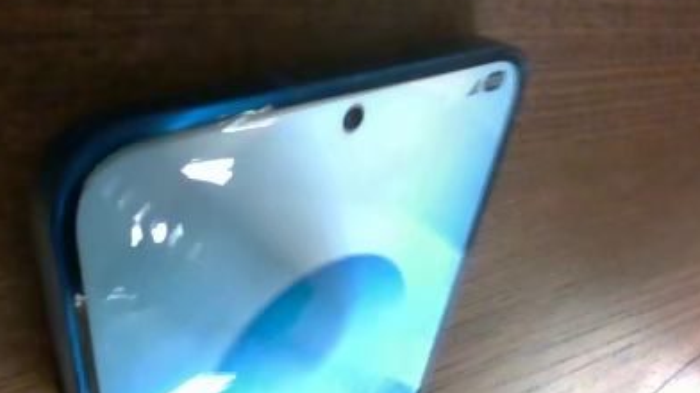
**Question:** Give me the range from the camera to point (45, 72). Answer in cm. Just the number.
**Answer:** 6.2

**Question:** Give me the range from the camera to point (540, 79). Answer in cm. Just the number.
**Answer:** 11.7

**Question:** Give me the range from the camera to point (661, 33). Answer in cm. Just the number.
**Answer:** 13.3

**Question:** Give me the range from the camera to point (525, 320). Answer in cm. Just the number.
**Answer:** 16.8

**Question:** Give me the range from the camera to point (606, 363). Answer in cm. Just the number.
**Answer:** 22.6

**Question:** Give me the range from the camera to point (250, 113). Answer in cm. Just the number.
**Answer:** 6.6

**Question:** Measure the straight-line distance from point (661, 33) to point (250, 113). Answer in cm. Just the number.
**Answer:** 10.4

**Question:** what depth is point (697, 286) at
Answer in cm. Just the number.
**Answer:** 23.9

